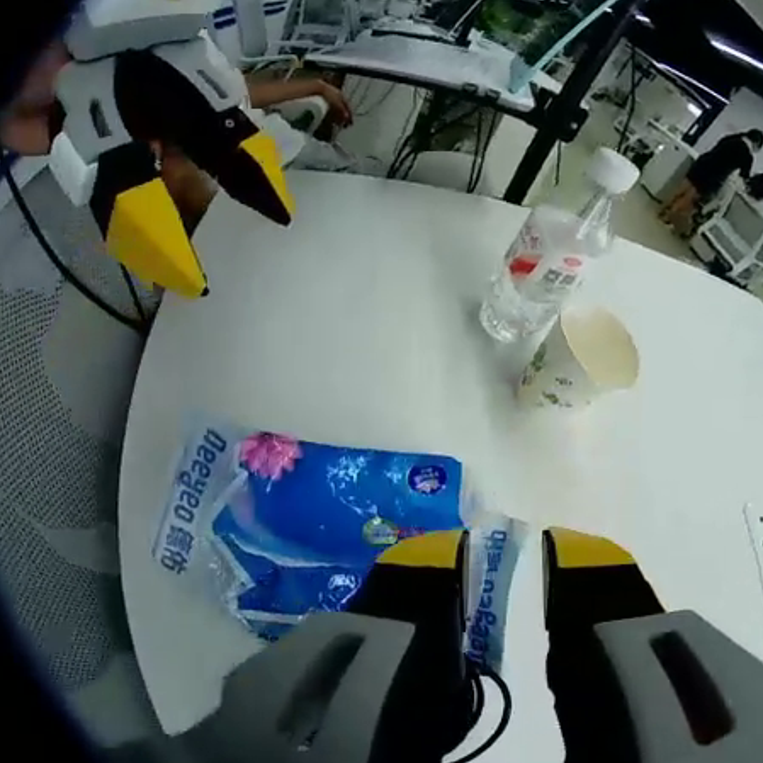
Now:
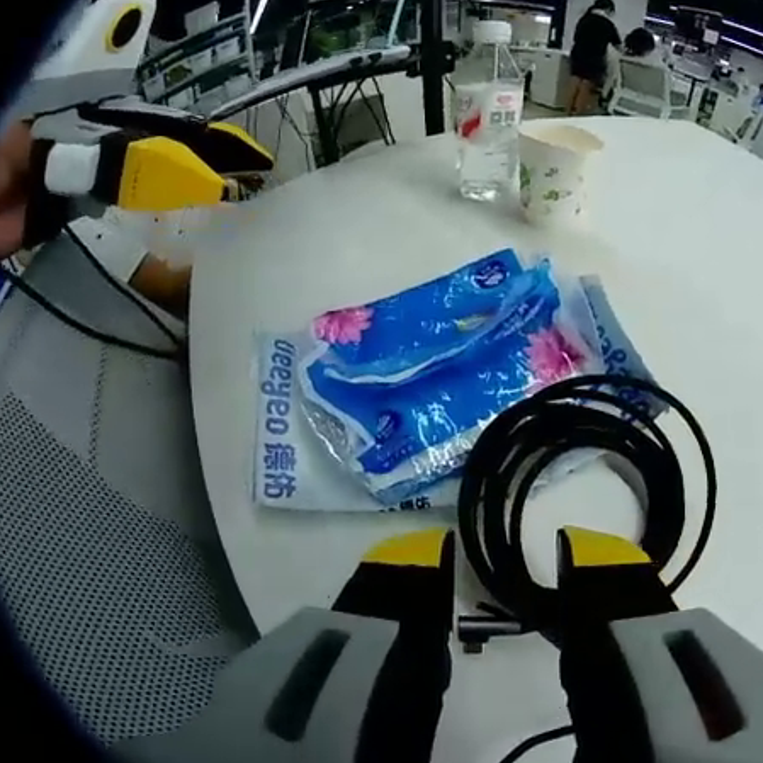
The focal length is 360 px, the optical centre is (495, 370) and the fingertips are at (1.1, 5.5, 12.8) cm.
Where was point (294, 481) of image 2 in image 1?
[186, 563]
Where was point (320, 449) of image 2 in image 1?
[208, 574]
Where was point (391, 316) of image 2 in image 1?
[317, 471]
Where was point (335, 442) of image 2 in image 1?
[222, 579]
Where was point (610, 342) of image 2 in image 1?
[491, 600]
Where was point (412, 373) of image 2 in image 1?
[300, 564]
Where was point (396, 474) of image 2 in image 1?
[267, 616]
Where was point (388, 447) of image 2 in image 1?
[265, 593]
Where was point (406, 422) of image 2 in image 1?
[285, 589]
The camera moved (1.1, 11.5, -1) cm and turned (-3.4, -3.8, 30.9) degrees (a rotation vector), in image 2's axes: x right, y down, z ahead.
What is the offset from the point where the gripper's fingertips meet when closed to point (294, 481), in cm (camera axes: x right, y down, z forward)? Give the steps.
Same point in image 1: (186, 563)
Lens distortion: too large to triangulate
Depth ≈ 14.4 cm
Right of the camera ≈ -9.4 cm
Down from the camera ≈ 5.2 cm
From the fingertips = (right, down, depth) - fingertips = (-9.4, 5.2, 14.4) - (1.1, 5.5, 12.8) = (-10.5, -0.3, 1.6) cm
Would closing now pinch that exact spot? no
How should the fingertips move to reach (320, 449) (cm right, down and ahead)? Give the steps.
Same point in image 1: (208, 574)
Lens distortion: too large to triangulate
Depth ≈ 15.4 cm
Right of the camera ≈ -8.4 cm
Down from the camera ≈ 3.8 cm
From the fingertips = (right, down, depth) - fingertips = (-8.4, 3.8, 15.4) - (1.1, 5.5, 12.8) = (-9.5, -1.7, 2.6) cm
Would closing now pinch that exact spot? no
